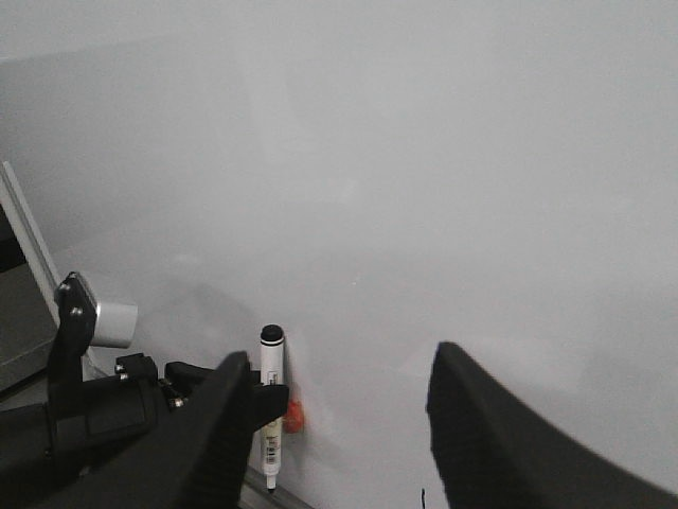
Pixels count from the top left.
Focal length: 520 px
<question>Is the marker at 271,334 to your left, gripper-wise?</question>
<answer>yes</answer>
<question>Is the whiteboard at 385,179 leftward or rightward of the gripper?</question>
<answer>Right!</answer>
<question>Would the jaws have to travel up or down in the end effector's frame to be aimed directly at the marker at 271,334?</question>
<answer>It's down in the gripper's frame.</answer>
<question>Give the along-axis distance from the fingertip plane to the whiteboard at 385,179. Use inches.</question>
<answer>Estimated 5.2 inches.</answer>
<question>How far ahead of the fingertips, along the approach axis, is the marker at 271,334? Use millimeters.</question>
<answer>About 202 millimeters along the axis.</answer>
